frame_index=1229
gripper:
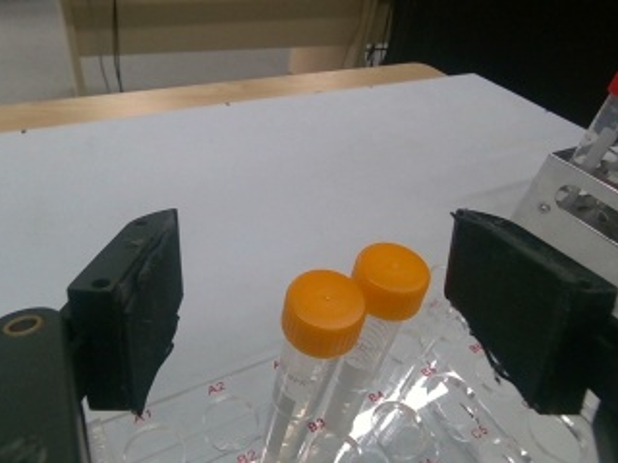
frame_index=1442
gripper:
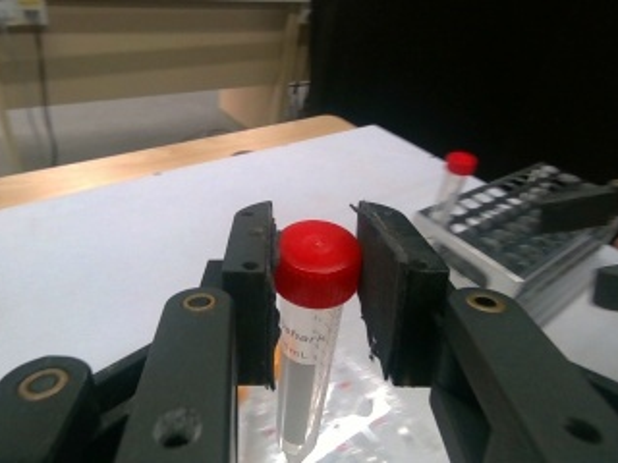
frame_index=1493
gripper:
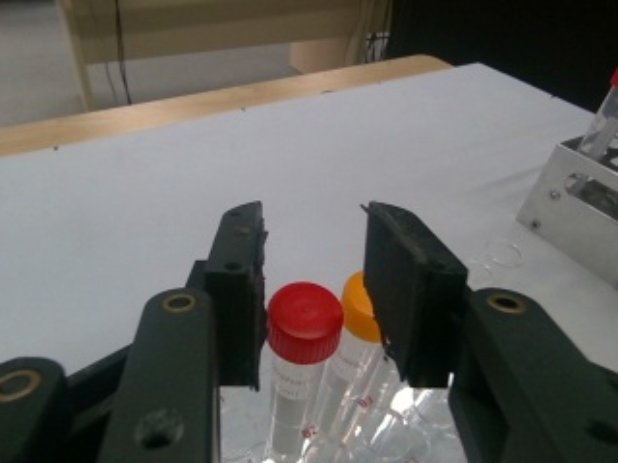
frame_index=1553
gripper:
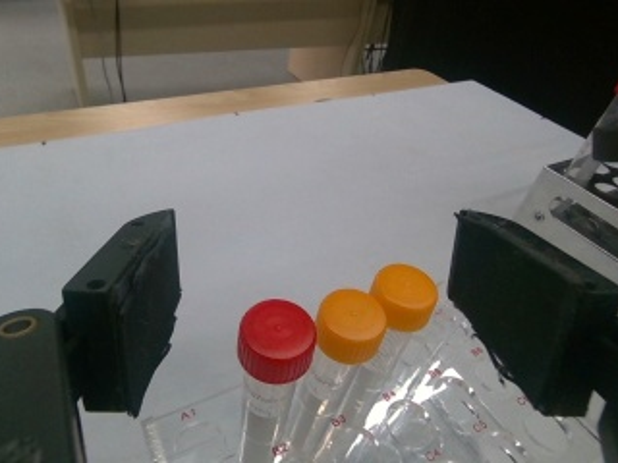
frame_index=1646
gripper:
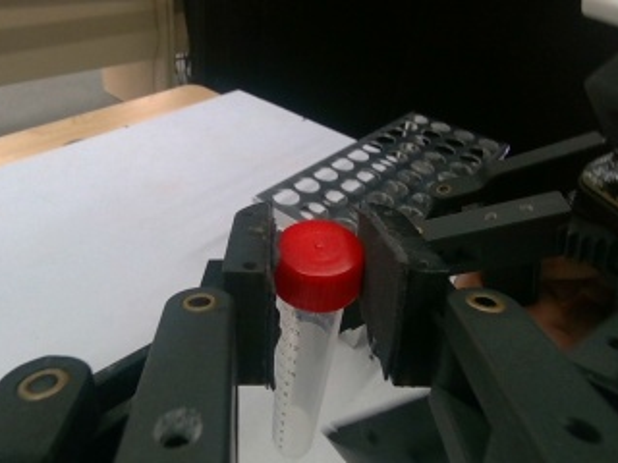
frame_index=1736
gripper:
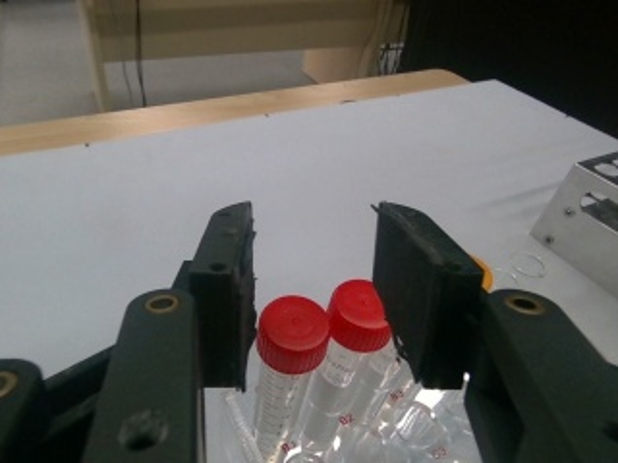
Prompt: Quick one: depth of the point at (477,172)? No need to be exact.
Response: about 456 millimeters

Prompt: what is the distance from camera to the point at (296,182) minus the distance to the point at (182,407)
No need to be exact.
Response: about 348 millimeters

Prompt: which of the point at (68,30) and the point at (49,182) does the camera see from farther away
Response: the point at (68,30)

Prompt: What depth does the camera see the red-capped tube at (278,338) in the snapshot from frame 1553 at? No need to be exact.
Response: about 110 millimeters

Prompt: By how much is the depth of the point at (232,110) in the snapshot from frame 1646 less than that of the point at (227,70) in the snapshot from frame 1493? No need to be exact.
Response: 1730 millimeters

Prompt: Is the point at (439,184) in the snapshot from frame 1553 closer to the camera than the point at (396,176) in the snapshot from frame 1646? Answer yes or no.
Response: no

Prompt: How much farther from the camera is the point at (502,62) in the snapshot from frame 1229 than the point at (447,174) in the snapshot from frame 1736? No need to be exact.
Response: 783 millimeters

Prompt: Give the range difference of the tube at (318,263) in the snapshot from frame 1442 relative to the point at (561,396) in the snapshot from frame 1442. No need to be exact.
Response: about 42 millimeters

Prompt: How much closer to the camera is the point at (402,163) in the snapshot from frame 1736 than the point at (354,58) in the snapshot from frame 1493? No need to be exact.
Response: 1414 millimeters

